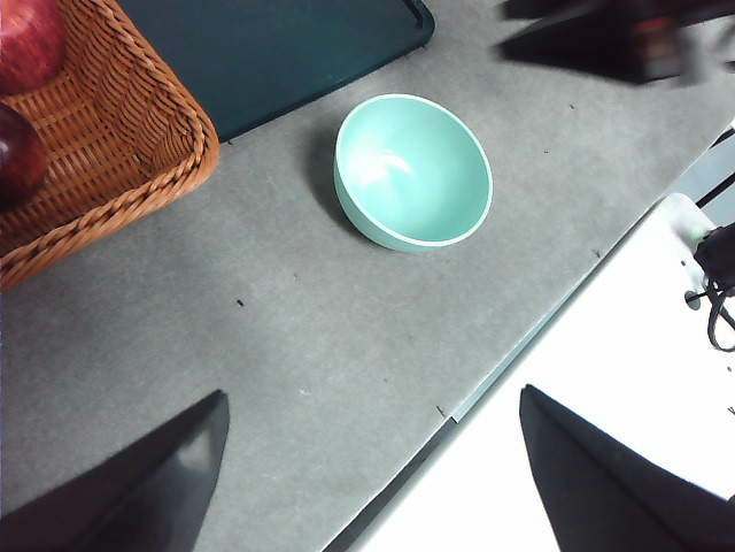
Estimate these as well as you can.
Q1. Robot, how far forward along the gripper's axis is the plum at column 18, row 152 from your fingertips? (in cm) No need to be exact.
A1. 17cm

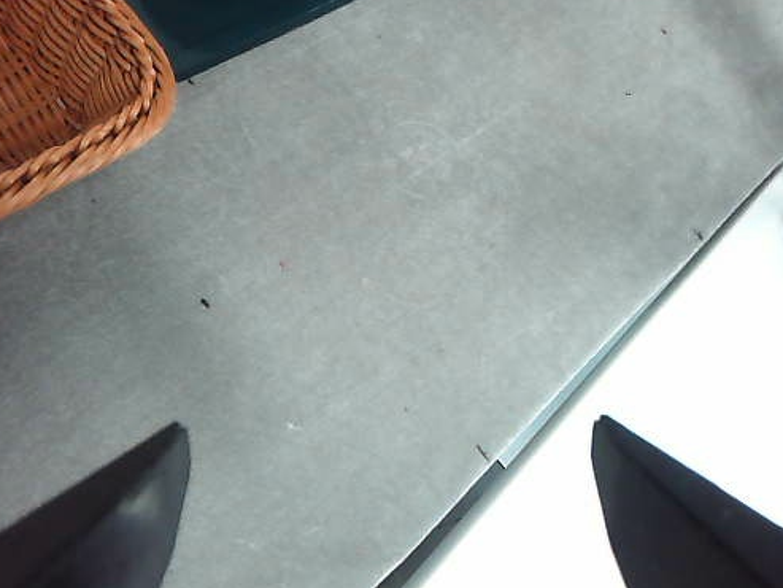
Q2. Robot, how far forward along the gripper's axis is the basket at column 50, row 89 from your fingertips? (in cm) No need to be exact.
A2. 25cm

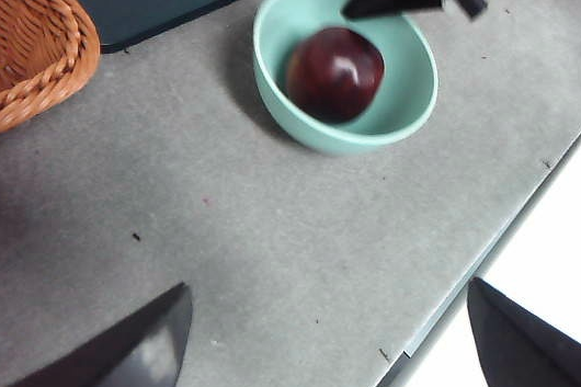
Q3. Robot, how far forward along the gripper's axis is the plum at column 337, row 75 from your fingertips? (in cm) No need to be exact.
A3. 21cm

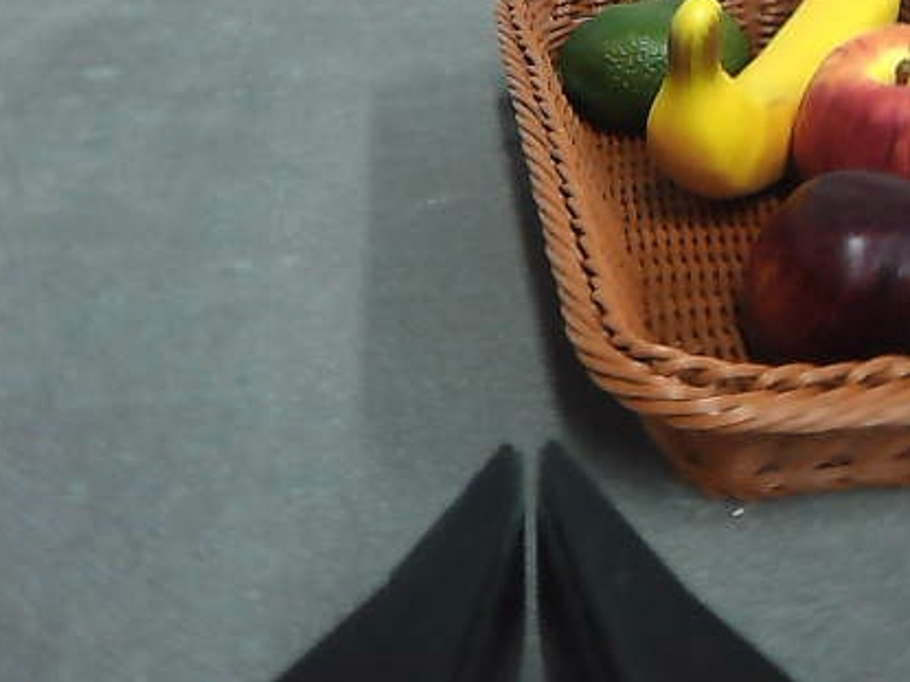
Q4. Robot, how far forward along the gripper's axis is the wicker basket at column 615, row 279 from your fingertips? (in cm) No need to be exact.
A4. 14cm

